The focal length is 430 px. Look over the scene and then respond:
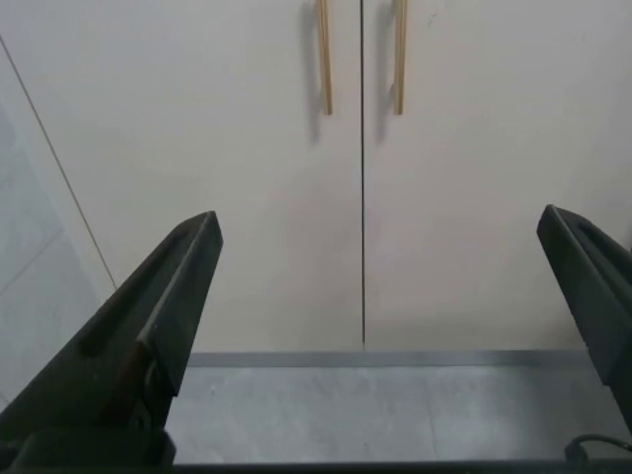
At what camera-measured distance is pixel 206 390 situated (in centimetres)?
85.4

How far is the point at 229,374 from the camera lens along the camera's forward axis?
2.858 feet

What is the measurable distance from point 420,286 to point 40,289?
540 millimetres

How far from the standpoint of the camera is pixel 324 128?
0.531 meters

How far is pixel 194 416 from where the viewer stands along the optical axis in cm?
81.6

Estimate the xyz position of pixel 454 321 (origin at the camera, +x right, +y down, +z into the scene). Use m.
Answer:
(0.238, 0.145, 0.717)

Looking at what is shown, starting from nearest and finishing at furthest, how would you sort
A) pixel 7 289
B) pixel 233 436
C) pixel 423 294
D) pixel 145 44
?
pixel 145 44 < pixel 7 289 < pixel 423 294 < pixel 233 436

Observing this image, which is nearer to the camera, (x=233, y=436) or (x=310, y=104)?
(x=310, y=104)

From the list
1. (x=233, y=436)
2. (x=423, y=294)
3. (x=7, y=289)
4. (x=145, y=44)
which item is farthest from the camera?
(x=233, y=436)

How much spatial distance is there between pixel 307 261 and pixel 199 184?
0.190 metres

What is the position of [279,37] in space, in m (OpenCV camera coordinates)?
(-0.038, -0.217, 0.473)

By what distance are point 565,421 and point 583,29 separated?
65.9 cm

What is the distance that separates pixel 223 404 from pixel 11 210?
19.12 inches

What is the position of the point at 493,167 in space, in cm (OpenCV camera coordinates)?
(23.1, -9.0, 54.4)

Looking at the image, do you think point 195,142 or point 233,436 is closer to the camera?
point 195,142

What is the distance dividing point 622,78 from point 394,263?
1.217ft

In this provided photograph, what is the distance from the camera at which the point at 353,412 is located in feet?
2.604

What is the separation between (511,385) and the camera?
0.805 m

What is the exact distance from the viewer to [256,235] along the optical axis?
2.079 ft

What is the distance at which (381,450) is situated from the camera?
73.9 centimetres

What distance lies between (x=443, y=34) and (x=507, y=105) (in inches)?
4.59

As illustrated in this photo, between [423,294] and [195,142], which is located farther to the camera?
[423,294]

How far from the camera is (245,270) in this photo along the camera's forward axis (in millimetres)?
674
